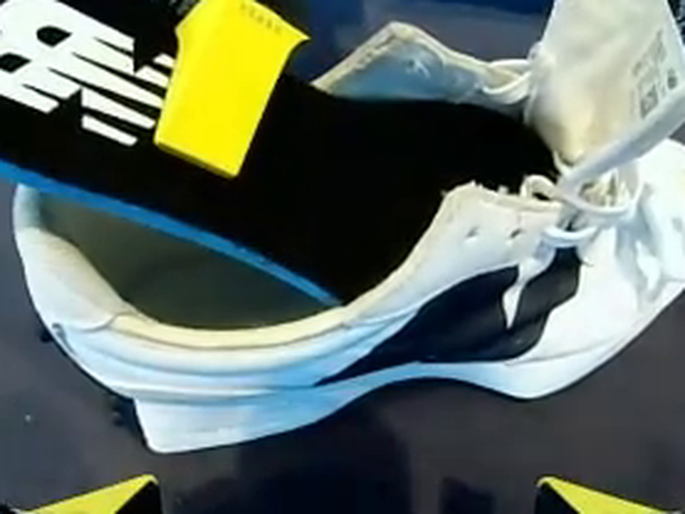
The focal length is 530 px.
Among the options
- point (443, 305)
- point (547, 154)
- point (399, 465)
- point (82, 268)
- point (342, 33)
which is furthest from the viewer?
point (342, 33)

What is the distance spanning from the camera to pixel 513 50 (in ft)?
1.051

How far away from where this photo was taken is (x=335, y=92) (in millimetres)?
149

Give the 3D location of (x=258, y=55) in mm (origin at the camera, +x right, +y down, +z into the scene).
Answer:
(-19, -46, 111)

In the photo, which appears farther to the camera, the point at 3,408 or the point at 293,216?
the point at 3,408

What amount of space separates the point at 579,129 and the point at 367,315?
96mm

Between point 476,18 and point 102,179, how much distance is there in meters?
0.321

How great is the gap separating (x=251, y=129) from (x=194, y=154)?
0.047 feet

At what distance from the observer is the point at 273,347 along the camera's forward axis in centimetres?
13.1

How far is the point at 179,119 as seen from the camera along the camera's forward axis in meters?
0.104

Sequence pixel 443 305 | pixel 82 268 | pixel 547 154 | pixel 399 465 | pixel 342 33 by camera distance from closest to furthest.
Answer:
pixel 82 268 < pixel 443 305 < pixel 547 154 < pixel 399 465 < pixel 342 33

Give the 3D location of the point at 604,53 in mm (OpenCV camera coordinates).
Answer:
(79, -63, 136)

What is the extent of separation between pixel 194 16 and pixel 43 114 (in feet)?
0.142

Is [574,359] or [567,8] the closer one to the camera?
[567,8]

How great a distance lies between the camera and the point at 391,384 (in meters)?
0.210

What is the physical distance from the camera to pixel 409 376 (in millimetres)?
208

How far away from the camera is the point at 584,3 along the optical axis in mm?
130

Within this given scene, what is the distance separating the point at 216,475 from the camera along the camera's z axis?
0.619 feet

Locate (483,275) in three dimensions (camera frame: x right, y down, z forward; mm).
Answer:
(39, 5, 141)

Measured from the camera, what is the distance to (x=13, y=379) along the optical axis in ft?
0.660

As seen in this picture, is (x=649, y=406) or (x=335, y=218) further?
(x=649, y=406)

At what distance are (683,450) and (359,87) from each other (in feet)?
0.706

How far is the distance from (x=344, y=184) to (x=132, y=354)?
2.79 inches
